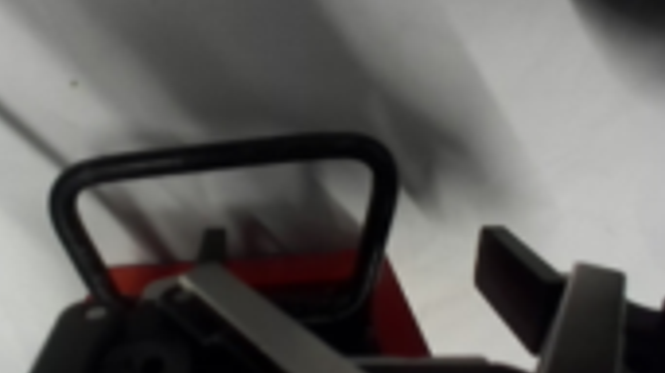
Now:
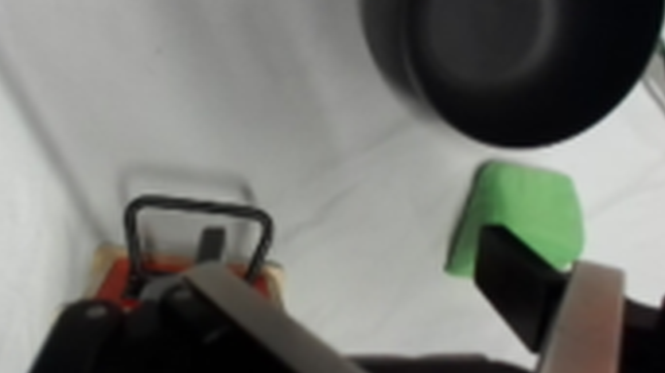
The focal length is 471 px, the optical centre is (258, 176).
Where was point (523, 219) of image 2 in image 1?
out of view
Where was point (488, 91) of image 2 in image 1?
out of view
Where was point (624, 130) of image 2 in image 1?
out of view
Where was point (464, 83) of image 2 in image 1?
out of view
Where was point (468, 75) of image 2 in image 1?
out of view
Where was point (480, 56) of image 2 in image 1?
out of view
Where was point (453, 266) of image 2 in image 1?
out of view
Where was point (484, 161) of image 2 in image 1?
out of view
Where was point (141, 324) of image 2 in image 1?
on the gripper
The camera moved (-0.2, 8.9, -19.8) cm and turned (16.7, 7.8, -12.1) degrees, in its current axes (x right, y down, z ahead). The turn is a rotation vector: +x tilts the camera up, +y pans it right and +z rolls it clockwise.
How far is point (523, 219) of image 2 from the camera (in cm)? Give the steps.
Same point in image 1: out of view, so can't triangulate
Estimated depth ≈ 36.1 cm
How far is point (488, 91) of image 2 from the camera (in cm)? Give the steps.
Same point in image 1: out of view, so can't triangulate
Estimated depth ≈ 37.1 cm
